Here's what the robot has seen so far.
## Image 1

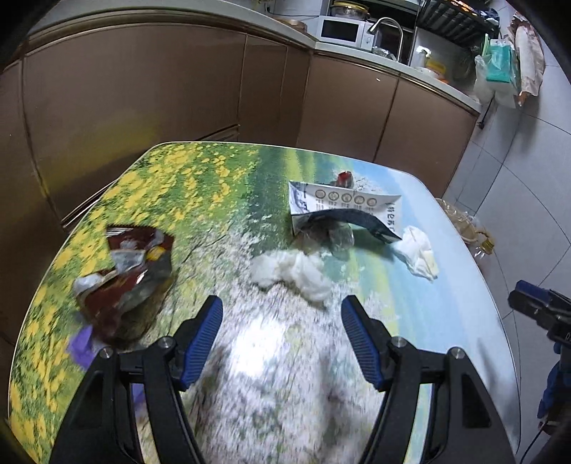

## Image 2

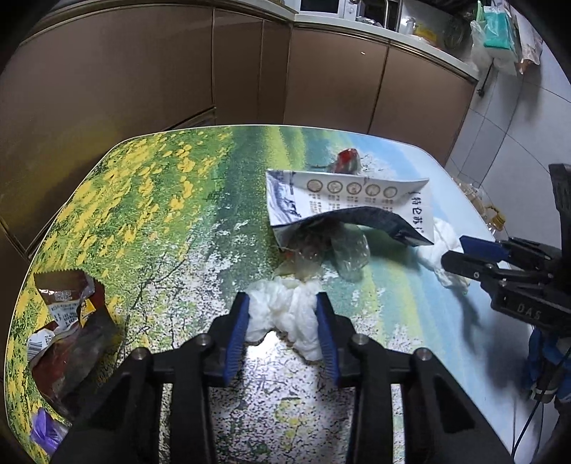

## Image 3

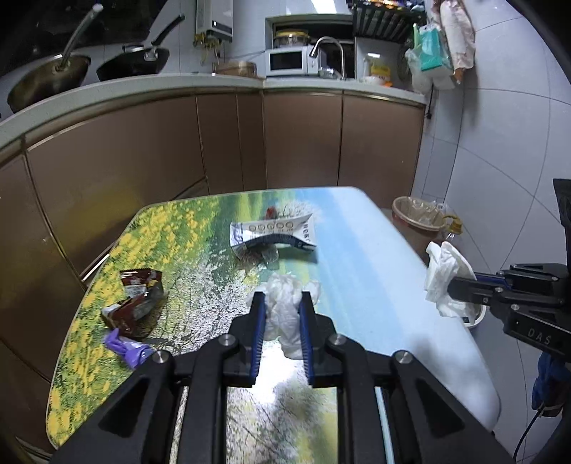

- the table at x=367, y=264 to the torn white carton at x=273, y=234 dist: 0.150m.
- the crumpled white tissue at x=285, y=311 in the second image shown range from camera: 0.112m.
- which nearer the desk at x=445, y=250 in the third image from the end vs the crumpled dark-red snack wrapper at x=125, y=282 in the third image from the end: The crumpled dark-red snack wrapper.
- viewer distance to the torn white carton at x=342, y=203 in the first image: 0.222m.
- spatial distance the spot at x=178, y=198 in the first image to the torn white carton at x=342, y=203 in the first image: 0.198m.
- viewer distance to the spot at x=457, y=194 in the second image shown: 0.245m.
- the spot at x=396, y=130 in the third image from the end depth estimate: 0.891m.
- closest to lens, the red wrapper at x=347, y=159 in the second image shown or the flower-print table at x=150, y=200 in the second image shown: The red wrapper.
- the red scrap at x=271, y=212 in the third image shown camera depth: 0.351m.
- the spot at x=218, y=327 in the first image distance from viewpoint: 0.106m.
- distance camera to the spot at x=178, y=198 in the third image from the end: 0.253m.
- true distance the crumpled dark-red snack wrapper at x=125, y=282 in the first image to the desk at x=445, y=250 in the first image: 0.368m.
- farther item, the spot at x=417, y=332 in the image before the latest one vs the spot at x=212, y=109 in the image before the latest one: The spot at x=212, y=109 in the image before the latest one.
